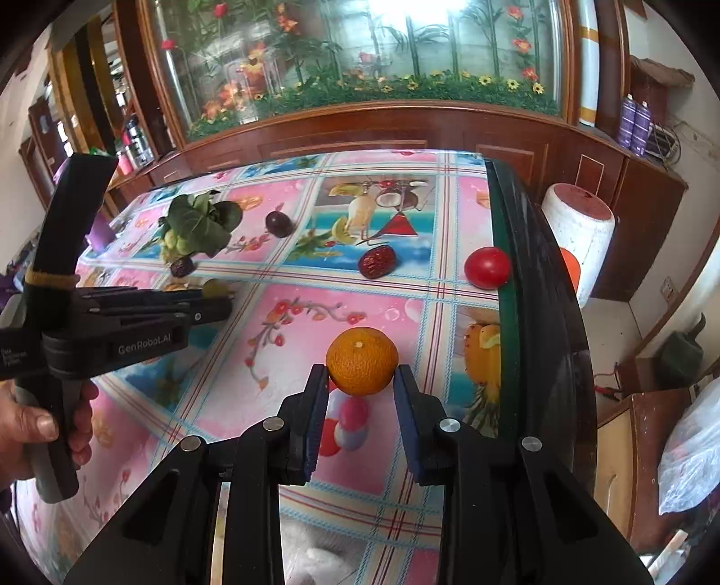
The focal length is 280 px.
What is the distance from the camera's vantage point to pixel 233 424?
0.465 ft

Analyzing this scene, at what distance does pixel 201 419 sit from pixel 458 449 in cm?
15.5

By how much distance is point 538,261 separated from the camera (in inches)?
7.19

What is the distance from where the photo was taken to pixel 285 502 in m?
0.110

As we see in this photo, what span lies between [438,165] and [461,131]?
78.1 centimetres

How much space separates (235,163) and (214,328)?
126.8 centimetres

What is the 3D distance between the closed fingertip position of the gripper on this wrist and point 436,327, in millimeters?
65

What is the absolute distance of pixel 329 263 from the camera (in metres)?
0.224

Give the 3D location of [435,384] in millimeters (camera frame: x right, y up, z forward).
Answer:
(43, -46, 144)

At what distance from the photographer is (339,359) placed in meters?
0.121

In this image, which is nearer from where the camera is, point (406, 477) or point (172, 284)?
point (406, 477)

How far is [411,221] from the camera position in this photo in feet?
0.778

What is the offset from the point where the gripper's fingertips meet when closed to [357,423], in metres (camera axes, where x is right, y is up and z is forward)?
(-0.002, -0.028, 0.007)

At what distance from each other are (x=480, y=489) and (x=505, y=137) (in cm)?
108.7

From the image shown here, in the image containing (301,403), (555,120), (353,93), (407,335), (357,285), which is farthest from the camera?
(353,93)

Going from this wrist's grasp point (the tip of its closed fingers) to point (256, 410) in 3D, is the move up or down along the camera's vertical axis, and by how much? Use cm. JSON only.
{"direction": "down", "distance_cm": 2.9}

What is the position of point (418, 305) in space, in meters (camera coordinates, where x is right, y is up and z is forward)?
(0.041, -0.004, 0.182)

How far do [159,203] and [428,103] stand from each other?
88.8cm

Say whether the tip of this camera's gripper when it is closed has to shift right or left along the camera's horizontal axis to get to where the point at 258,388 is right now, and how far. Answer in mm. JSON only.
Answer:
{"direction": "left", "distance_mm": 63}

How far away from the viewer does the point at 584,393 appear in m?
0.118

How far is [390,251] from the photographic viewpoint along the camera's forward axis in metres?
0.198

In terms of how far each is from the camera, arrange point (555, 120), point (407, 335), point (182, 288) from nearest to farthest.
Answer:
point (407, 335)
point (182, 288)
point (555, 120)

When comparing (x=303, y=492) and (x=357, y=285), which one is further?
(x=357, y=285)

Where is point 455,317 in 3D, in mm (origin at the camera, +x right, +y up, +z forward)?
(63, -11, 172)

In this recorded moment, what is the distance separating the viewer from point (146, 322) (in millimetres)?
102

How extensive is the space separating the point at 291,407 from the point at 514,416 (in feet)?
0.376

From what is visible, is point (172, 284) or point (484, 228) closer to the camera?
point (484, 228)
